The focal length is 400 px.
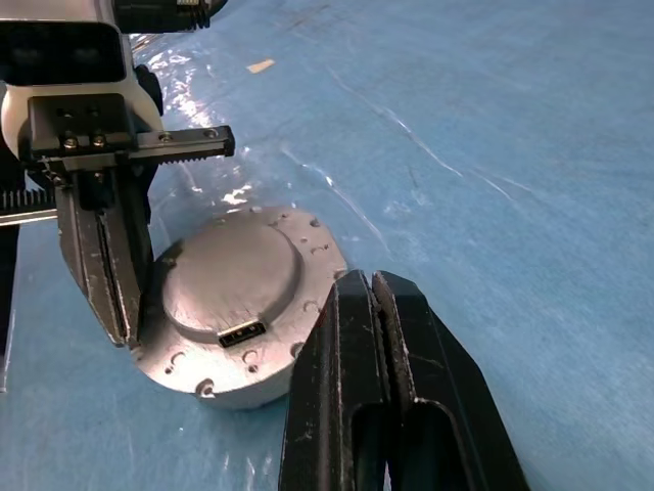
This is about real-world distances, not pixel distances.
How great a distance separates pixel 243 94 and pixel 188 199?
0.14 m

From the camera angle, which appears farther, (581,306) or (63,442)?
(63,442)

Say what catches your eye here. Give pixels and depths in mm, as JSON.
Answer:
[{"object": "motor housing", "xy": [220, 383], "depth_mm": 137}]

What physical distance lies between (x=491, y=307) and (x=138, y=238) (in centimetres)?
14.5

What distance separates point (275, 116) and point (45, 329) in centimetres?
22.7

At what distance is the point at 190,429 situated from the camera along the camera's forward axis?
0.18m

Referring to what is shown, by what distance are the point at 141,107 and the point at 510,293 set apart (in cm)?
17.6

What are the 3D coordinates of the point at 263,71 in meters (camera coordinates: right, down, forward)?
(-0.059, -0.178, 0.402)

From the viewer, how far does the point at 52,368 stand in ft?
0.75

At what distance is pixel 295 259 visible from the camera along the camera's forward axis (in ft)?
0.51

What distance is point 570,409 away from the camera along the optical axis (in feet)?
0.45

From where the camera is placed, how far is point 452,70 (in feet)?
0.94

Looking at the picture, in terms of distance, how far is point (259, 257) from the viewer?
15.9 centimetres

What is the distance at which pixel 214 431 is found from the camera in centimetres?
17.3

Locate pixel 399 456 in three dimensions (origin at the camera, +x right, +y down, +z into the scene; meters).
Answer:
(0.012, 0.033, 0.063)

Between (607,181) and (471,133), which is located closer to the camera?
(607,181)

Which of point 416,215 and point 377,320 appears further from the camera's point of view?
point 416,215

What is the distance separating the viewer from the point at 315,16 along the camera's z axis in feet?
1.47
